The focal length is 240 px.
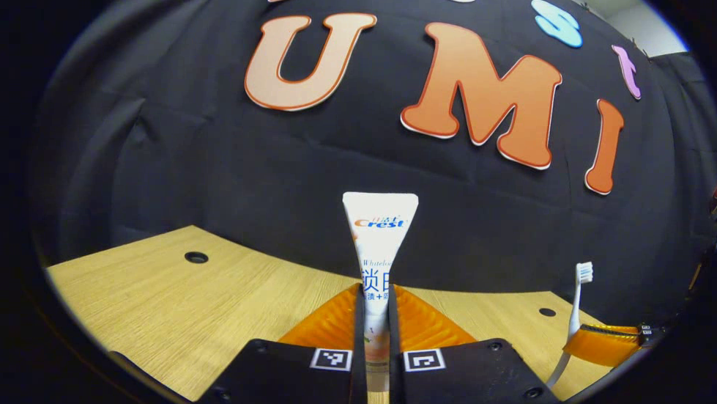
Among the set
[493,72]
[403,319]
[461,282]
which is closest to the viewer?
[403,319]

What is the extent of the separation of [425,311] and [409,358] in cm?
4.3

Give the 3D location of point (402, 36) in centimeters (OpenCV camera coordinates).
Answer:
(9.7, -43.6, 41.0)

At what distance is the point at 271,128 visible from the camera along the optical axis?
49.2cm

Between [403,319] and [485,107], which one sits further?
[485,107]

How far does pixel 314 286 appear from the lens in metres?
0.502

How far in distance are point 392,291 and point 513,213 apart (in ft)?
1.710

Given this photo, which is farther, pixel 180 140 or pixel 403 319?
pixel 180 140

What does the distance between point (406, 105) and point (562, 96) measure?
45.7cm

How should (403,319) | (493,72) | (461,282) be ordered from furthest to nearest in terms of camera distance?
(461,282) → (493,72) → (403,319)

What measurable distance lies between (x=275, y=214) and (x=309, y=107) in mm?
296

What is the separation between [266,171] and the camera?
0.519m

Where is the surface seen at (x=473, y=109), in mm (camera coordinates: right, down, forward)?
(249, -224, 426)

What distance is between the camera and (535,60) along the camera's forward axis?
35.8cm

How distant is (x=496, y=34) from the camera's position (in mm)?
360

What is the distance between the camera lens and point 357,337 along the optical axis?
0.263 ft

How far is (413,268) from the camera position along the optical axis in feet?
1.763

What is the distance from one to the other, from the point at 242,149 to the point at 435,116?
460mm

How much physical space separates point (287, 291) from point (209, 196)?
356 mm

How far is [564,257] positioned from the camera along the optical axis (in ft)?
1.718

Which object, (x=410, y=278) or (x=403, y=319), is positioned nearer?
(x=403, y=319)

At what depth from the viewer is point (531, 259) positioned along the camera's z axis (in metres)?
0.526

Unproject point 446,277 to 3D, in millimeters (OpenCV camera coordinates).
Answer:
(218, 221, 536)
